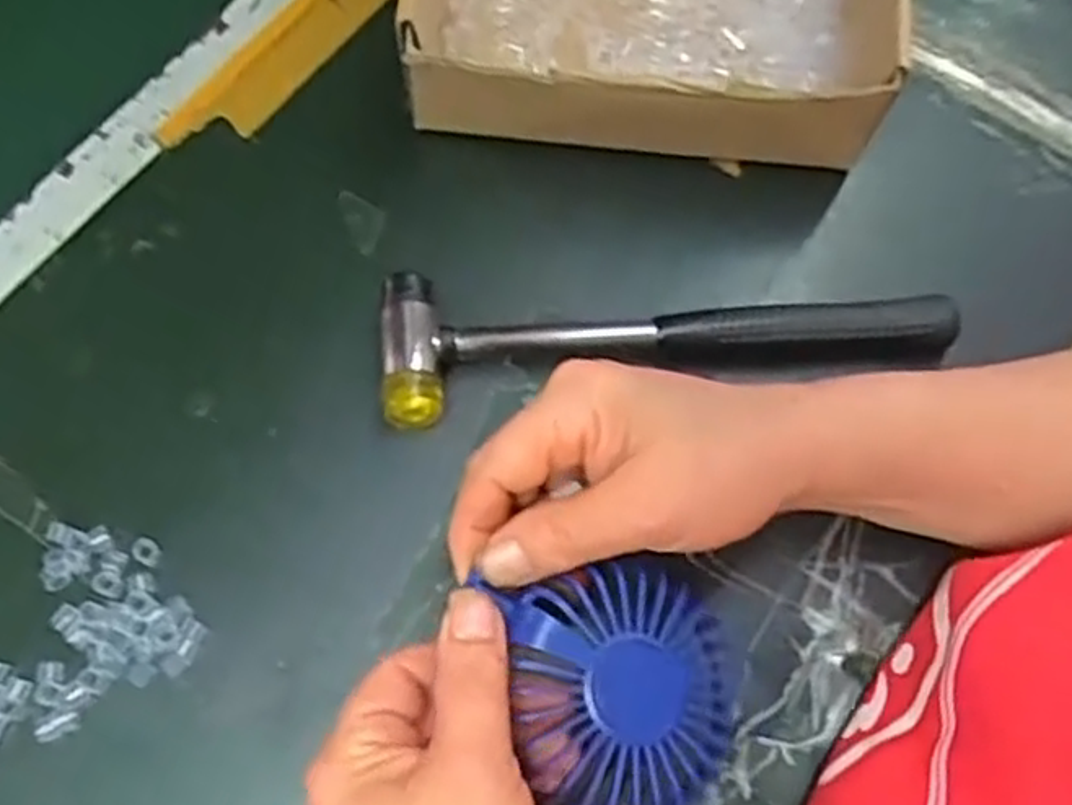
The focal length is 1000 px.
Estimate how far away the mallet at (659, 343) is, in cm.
41.8
